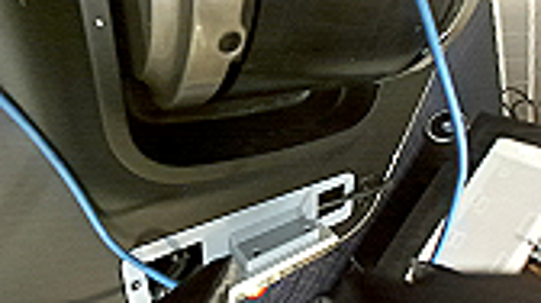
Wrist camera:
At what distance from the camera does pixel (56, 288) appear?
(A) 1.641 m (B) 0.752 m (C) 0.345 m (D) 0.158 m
(D)
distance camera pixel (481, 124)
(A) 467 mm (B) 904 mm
(B)
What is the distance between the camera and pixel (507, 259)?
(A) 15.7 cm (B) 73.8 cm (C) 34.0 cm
(B)
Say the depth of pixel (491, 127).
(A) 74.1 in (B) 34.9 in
(B)
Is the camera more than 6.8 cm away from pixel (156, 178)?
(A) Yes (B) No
(A)
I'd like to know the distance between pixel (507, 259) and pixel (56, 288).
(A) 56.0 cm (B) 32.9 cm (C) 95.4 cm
(C)
